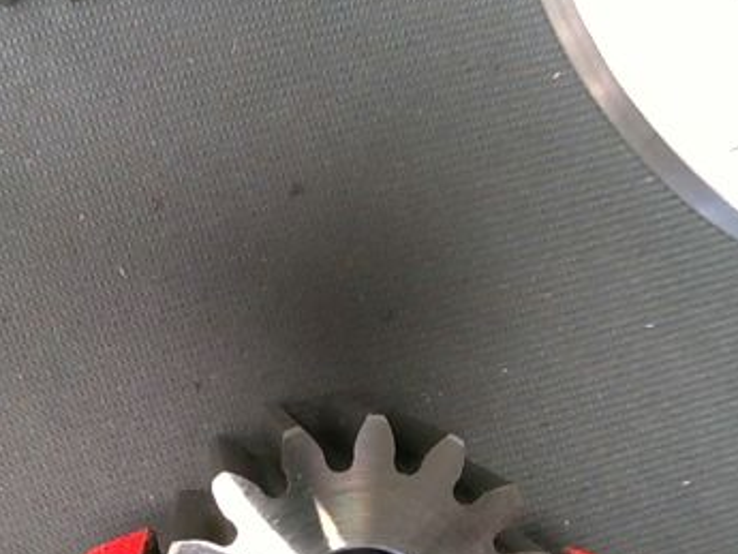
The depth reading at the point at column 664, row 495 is 0.116 meters.
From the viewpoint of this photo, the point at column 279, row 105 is 0.109 meters away.
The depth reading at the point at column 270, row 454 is 0.106 meters.
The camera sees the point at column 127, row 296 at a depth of 0.103 meters.
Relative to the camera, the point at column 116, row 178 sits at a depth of 0.104 meters.
